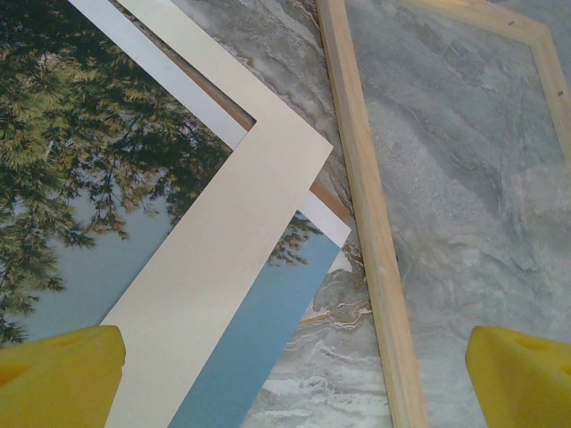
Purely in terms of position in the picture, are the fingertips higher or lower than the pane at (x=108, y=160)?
lower
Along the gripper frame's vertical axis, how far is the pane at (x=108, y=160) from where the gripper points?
2.3 centimeters up
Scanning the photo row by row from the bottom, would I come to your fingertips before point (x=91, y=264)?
yep
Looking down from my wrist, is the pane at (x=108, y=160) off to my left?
yep
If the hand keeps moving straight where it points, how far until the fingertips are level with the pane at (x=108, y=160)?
9.3 centimeters
